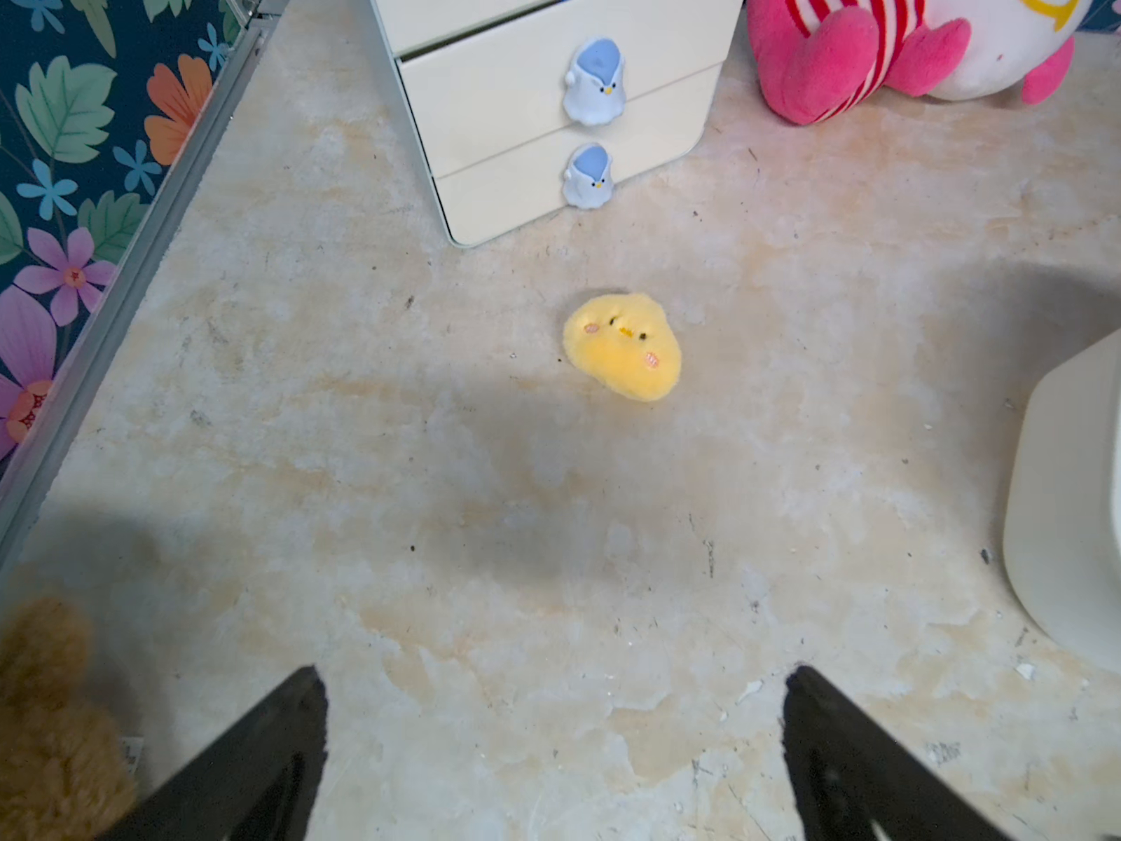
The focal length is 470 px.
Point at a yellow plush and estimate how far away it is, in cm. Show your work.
Pixel: (619, 337)
Endpoints: (578, 309), (679, 375)
Size in the image = sqrt((679 - 578)^2 + (375 - 309)^2) = 121 px
Actual size: about 6.2 cm
Depth = focal length * actual size / size in the image = 470 * 6.2 / 121 = 24.1 cm
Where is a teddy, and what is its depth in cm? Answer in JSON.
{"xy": [17, 751], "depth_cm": 16.5}
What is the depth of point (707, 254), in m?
0.289
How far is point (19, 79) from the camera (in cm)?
28.5
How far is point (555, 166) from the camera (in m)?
0.272
